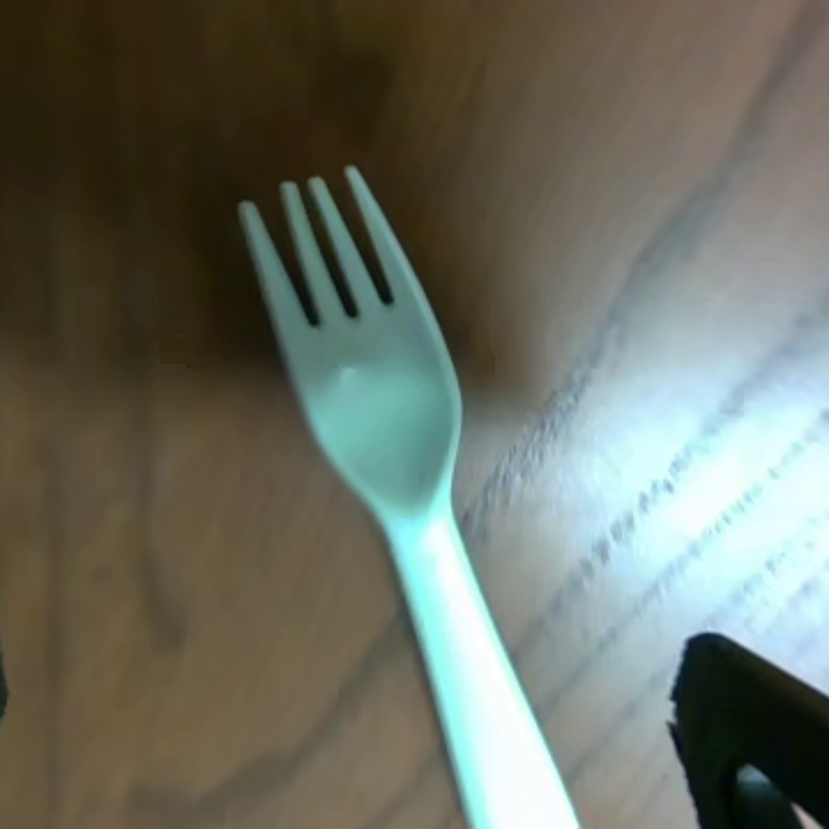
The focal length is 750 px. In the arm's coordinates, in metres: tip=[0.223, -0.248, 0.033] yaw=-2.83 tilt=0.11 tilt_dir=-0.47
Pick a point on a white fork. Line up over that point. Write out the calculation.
White fork: pixel (371, 371)
Going straight down, the gripper lands at: (351, 514)
Error right in the picture: about 0.004 m
Error up in the picture: about 0.029 m
Picture right, in the arm's axes = (cos(yaw), sin(yaw)) = (cos(-2.83), sin(-2.83)) = (-0.952, -0.307)
Picture up, in the arm's axes = (-sin(yaw), cos(yaw)) = (0.307, -0.952)
Move = error right * picture right + error up * picture up = 0.004 * (-0.952, -0.307) + 0.029 * (0.307, -0.952) = (0.005, -0.029) m
Goal = tip + move = (0.223, -0.248) + (0.005, -0.029) = (0.228, -0.277) m
Distance to move = sqrt(0.005^2 + (-0.029)^2) = 0.029 m
Lined up already (within 0.02 m)? 0.029 >= 0.02, so no
